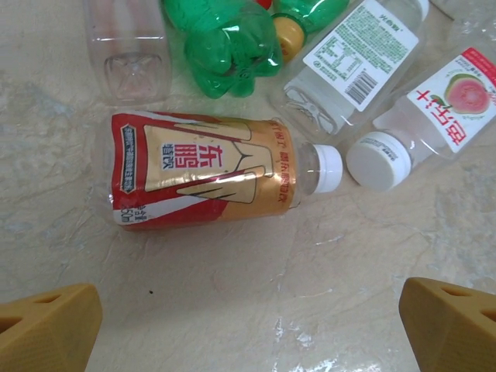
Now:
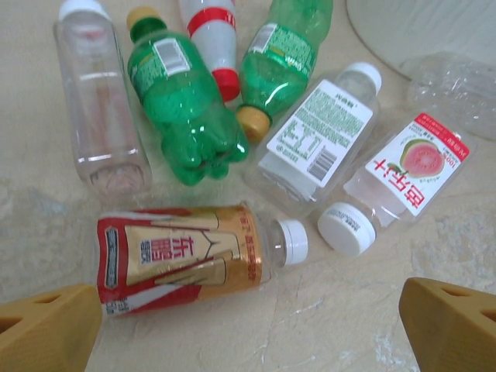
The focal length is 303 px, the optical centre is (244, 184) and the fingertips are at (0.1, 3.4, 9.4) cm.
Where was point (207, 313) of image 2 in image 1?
[224, 236]
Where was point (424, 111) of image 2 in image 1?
[472, 46]
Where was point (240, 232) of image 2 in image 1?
[275, 148]
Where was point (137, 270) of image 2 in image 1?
[158, 175]
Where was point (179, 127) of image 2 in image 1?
[209, 22]
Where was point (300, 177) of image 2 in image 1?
[337, 98]
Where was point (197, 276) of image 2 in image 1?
[224, 190]
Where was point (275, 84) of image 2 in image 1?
out of view
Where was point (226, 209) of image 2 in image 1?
[258, 122]
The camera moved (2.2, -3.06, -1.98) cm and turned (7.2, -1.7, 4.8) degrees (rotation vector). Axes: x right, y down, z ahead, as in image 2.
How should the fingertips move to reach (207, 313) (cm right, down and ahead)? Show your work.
Match in image 1: (224, 236)
Lens distortion: small
Without the rotation = (224, 236) rotated by (-7.2, 1.7, -4.8) degrees = (239, 277)
Shift in y = 277 - 313 = -36 px
Pixels from centre = 277 - 184 = 93 px
Depth = (focal length * move down - pixels from centre * move ahead) / shift = (303 * (-3.06) - 93 * (-1.98)) / (-36) = (-927.18 - (-184.14)) / (-36) = -743.04 / (-36) = 20.6 cm
Right of the camera = (x - centre x) * depth / focal length = (207 - 244) * 20.6 / 303 = -2.5 cm
Down from the camera = (y - centre y) * depth / focal length = (313 - 184) * 20.6 / 303 = 8.8 cm
Offset = (right, down, depth) - fingertips = (-2.5, 8.8, 20.6) - (0.1, 3.4, 9.4) = (-2.6, 5.4, 11.2) cm
If I closed now, would that point be between the fingertips? no
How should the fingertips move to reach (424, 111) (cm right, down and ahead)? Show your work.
Match in image 1: (472, 46)
Lens distortion: small
Without the rotation = (472, 46) rotated by (-7.2, 1.7, -4.8) degrees = (464, 69)
Shift in y = 69 - 111 = -42 px
Pixels from centre = 69 - 184 = -115 px
Depth = (focal length * move down - pixels from centre * move ahead) / shift = (303 * (-3.06) - (-115) * (-1.98)) / (-42) = (-927.18 - 227.7) / (-42) = -1154.88 / (-42) = 27.5 cm
Right of the camera = (x - centre x) * depth / focal length = (424 - 244) * 27.5 / 303 = 16.3 cm
Down from the camera = (y - centre y) * depth / focal length = (111 - 184) * 27.5 / 303 = -6.6 cm
Offset = (right, down, depth) - fingertips = (16.3, -6.6, 27.5) - (0.1, 3.4, 9.4) = (16.2, -10.0, 18.1) cm
If I closed now, would that point be between the fingertips? no
